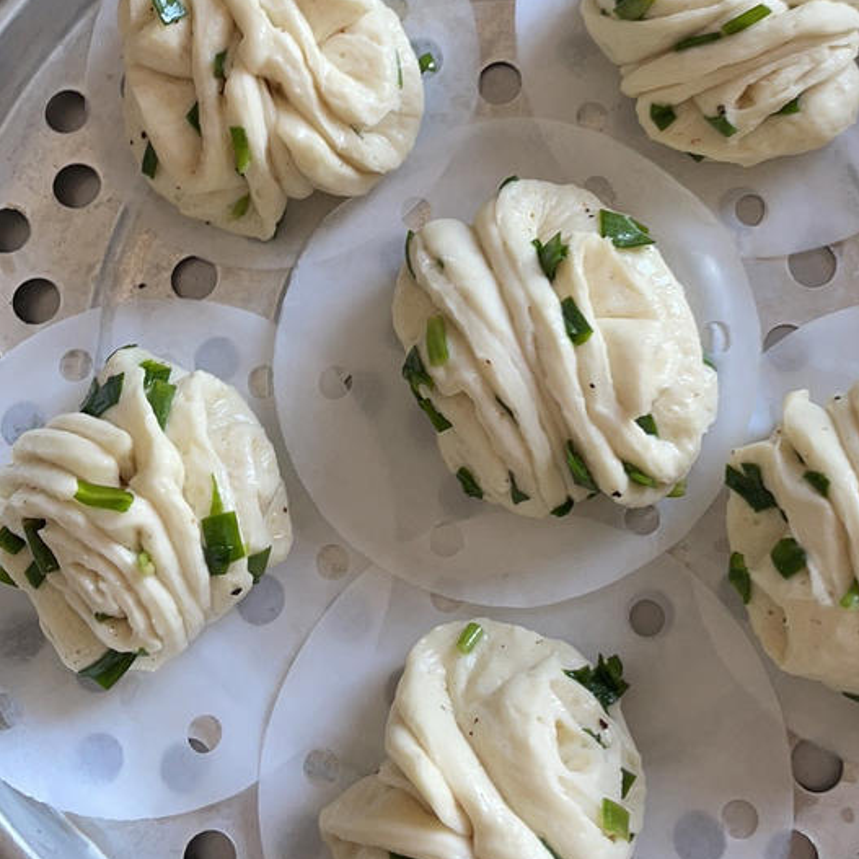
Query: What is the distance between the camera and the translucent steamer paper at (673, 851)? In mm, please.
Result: 374
